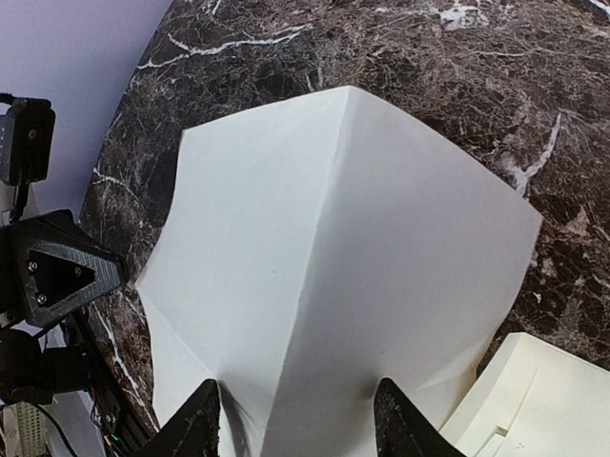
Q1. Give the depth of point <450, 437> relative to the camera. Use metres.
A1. 0.144m.

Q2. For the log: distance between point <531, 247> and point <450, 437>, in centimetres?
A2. 11.3cm.

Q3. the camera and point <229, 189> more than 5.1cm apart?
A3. Yes.

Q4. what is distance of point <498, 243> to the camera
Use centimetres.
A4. 11.8cm.

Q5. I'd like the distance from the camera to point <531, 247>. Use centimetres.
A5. 13.6cm.

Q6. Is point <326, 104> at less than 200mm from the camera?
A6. Yes.

